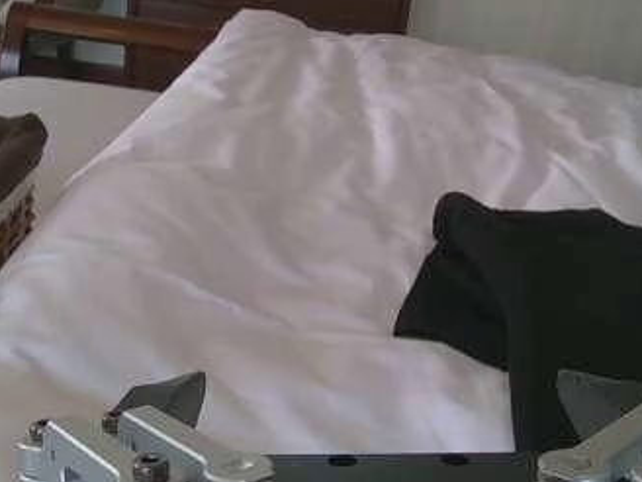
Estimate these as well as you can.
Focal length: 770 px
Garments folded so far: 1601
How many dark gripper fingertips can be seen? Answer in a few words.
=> Two fingertips
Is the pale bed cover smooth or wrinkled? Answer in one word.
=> Wrinkled
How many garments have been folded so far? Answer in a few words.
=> 1601 garments
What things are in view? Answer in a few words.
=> Bed cover, black cloth, basket, wooden furniture, gripper
Looking at this photo, what's the depth of the white duvet at (300, 181)? No need to be exact.
=> about 67 centimetres
